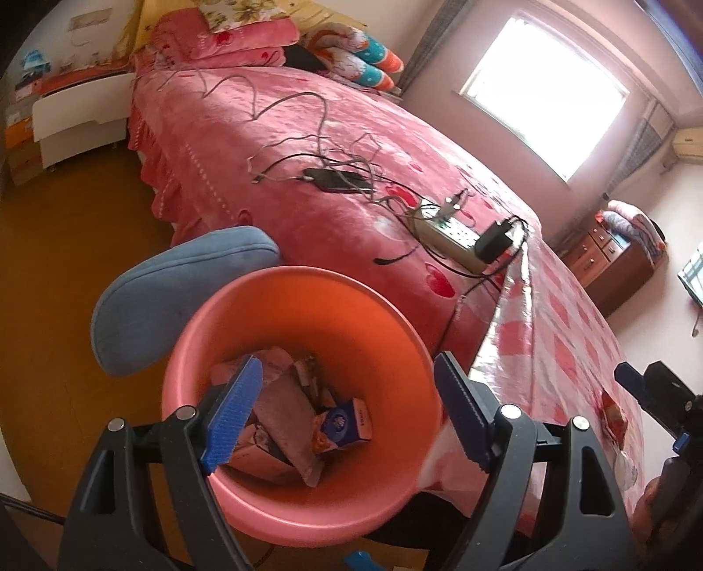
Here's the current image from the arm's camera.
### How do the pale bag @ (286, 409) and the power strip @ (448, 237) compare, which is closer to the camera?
the pale bag

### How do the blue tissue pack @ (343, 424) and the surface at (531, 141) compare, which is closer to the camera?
the blue tissue pack @ (343, 424)

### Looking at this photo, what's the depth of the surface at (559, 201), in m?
1.932 metres

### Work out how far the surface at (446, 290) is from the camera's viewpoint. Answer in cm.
34.2 centimetres

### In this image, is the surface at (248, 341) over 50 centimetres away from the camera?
no

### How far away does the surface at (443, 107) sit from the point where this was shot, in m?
2.241 metres

